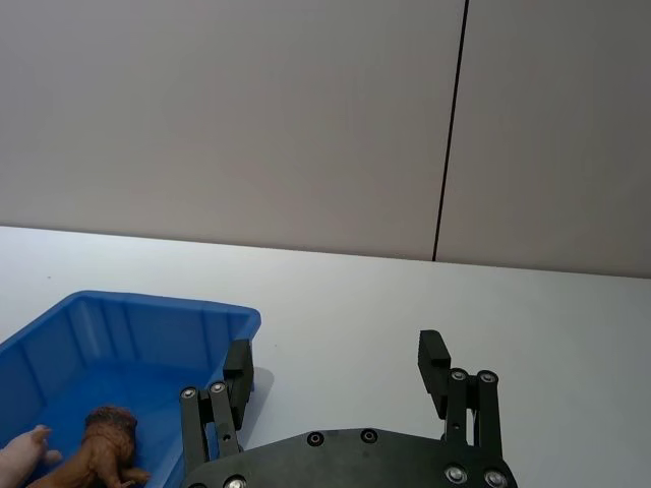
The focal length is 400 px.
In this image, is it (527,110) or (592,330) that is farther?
(527,110)

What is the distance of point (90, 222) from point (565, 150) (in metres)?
0.699

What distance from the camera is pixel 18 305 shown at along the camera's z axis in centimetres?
46.7

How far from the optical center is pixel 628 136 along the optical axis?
46.0cm

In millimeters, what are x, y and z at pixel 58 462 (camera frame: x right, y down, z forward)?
(-187, 153, 279)

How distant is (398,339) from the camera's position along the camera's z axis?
419 mm

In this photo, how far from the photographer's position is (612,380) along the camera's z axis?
0.365 metres

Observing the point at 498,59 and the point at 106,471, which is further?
the point at 498,59

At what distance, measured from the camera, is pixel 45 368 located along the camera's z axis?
0.324 m

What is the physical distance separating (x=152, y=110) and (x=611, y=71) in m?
0.569

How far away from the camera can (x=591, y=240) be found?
1.709 feet

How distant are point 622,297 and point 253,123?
517 millimetres

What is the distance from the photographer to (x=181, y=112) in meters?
0.550

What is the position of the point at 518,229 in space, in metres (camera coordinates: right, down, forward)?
(0.260, -0.021, 0.534)

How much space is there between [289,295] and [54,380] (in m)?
0.249

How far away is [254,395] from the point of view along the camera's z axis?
1.144 ft

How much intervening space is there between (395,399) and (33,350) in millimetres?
297

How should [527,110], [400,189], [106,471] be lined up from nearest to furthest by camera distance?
1. [106,471]
2. [527,110]
3. [400,189]

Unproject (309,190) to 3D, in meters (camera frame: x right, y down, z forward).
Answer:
(-0.020, -0.076, 0.568)

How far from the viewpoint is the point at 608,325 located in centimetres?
43.7

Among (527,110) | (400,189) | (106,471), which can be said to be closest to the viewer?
(106,471)

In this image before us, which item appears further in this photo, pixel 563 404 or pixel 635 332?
pixel 635 332

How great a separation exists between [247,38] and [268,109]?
0.289 ft
